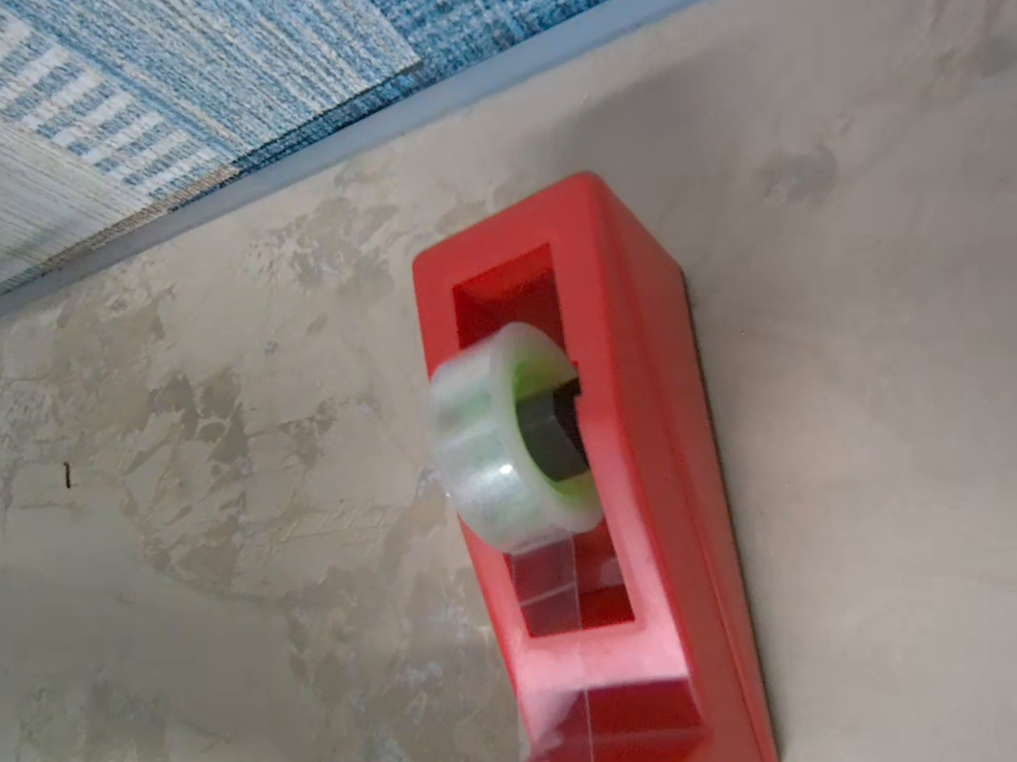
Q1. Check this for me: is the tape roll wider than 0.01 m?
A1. Yes.

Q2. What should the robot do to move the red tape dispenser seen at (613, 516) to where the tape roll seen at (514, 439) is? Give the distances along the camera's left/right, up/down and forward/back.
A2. 0.022 m to the left, 0.016 m up and 0.007 m back.

